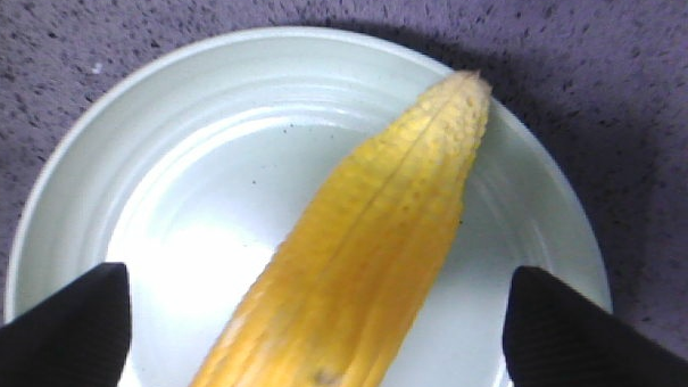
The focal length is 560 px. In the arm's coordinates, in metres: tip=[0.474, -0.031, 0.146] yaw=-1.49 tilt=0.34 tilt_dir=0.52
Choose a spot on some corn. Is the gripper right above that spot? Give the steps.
Corn: pixel (292, 371)
Where the gripper would land: (334, 285)
Error right in the picture ≈ -0.010 m
Error up in the picture ≈ -0.021 m
Picture right, in the arm's axes = (cos(yaw), sin(yaw)) = (cos(-1.49), sin(-1.49)) = (0.081, -0.997)
Picture up, in the arm's axes = (-sin(yaw), cos(yaw)) = (0.997, 0.081)
Move = error right × picture right + error up × picture up = -0.010 × (0.081, -0.997) + (-0.021) × (0.997, 0.081) = (-0.022, 0.008) m
New position = tip + move = (0.474, -0.031) + (-0.022, 0.008) = (0.452, -0.023) m
Distance to move = √((-0.022)² + 0.008²) = 0.023 m
Lined up (within 0.02 m)? 0.023 ≥ 0.02, so no
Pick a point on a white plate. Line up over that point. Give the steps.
White plate: pixel (189, 171)
Where the gripper would land: (334, 285)
Error right in the picture ≈ -0.060 m
Error up in the picture ≈ 0.022 m
Picture right, in the arm's axes = (cos(yaw), sin(yaw)) = (cos(-1.49), sin(-1.49)) = (0.081, -0.997)
Picture up, in the arm's axes = (-sin(yaw), cos(yaw)) = (0.997, 0.081)
Move = error right × picture right + error up × picture up = -0.060 × (0.081, -0.997) + 0.022 × (0.997, 0.081) = (0.017, 0.062) m
New position = tip + move = (0.474, -0.031) + (0.017, 0.062) = (0.491, 0.031) m
Distance to move = √(0.017² + 0.062²) = 0.064 m
Lined up before moving (within 0.02 m)? 0.064 ≥ 0.02, so no
